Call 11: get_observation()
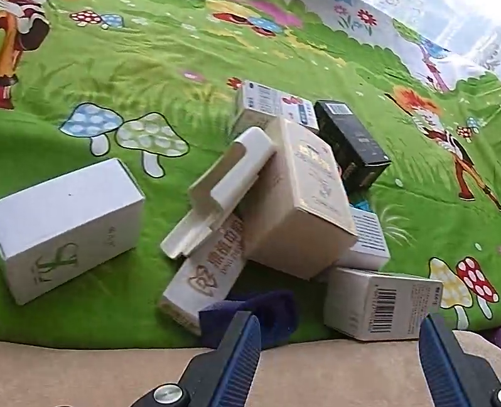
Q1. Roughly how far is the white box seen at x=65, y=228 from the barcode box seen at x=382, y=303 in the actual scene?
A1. 0.176 m

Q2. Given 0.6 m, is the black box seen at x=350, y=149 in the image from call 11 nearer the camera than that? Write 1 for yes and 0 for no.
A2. 1

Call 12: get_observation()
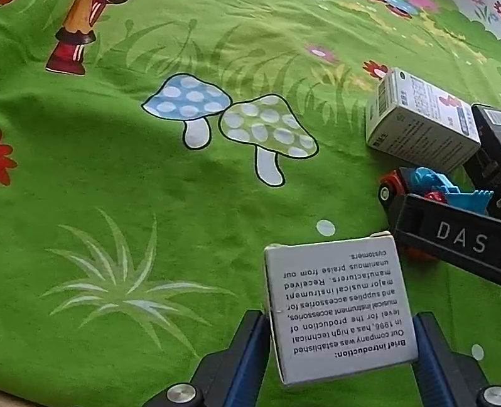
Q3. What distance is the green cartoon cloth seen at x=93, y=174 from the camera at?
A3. 0.175 m

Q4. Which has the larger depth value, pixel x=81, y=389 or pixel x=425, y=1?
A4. pixel x=425, y=1

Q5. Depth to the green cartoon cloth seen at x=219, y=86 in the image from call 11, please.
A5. 0.372 m

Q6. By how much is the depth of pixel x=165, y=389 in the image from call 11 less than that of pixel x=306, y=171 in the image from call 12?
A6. 0.127 m

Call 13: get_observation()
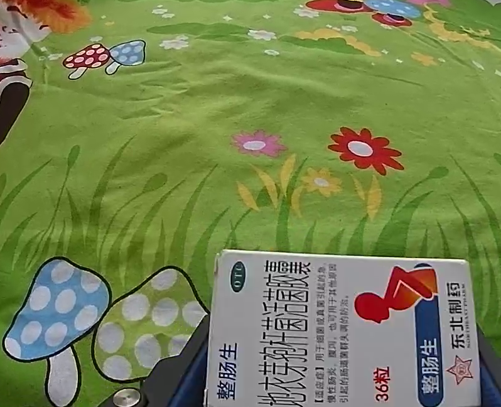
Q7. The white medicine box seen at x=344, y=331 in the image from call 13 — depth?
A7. 0.085 m

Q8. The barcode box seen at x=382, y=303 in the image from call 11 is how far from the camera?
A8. 0.211 m

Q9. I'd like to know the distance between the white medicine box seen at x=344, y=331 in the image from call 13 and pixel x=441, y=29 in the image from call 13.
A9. 0.323 m

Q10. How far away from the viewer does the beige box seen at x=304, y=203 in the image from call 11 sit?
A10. 0.209 m

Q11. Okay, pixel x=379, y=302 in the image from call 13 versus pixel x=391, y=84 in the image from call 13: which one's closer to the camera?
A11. pixel x=379, y=302 in the image from call 13

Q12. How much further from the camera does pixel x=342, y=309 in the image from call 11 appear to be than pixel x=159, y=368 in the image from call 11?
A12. 0.056 m

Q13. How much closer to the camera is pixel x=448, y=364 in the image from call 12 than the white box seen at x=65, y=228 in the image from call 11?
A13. 0.090 m

